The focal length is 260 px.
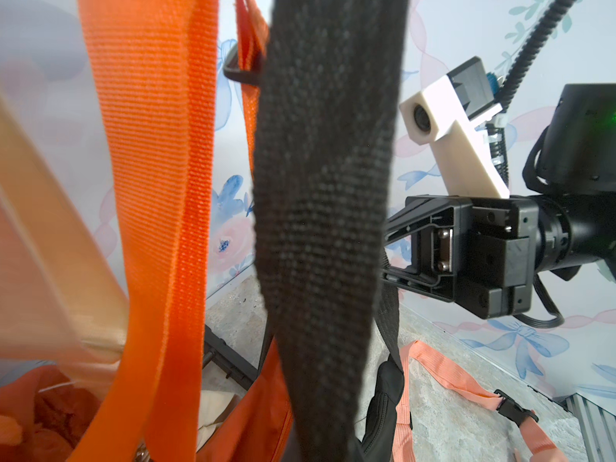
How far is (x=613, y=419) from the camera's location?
49.1 centimetres

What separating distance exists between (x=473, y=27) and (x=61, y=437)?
65.5 cm

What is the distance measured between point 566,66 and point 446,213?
394mm

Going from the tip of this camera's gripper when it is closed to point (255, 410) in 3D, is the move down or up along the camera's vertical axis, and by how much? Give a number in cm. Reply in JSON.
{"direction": "down", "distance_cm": 15.2}

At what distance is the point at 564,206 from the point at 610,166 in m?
0.033

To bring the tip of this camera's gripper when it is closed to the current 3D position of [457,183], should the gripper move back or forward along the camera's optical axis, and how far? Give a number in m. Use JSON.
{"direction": "forward", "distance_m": 0.090}

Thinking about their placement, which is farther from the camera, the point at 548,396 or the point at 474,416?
the point at 548,396

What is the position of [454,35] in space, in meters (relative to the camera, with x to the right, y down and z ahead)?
(0.240, -0.297, 0.412)

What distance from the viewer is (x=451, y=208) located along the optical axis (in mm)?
166

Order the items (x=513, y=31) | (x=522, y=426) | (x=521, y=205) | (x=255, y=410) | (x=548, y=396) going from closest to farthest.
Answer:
(x=521, y=205) < (x=255, y=410) < (x=513, y=31) < (x=522, y=426) < (x=548, y=396)

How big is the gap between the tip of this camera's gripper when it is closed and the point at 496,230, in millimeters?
137

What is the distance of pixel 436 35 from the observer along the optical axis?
0.426 metres

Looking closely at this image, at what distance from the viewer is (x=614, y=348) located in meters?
0.447

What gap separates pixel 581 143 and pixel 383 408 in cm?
25.5

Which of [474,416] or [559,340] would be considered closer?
[474,416]

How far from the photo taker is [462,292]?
6.73 inches

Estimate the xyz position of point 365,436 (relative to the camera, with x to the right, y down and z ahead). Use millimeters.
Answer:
(55, 182, 239)

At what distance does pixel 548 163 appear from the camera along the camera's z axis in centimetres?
17.1

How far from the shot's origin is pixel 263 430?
11.69 inches

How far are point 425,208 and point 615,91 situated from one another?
0.381 ft

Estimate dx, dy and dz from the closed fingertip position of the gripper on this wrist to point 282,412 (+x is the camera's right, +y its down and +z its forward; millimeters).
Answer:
(-36, 152, 215)

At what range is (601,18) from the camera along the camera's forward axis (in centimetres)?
31.9

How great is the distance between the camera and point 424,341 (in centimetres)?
54.8

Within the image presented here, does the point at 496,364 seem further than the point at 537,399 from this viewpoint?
Yes

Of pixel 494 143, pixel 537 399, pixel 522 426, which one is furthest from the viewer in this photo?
pixel 537 399

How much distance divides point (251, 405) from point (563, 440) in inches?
22.78

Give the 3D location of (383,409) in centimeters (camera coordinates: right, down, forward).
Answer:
(7.5, 16.5, 24.8)
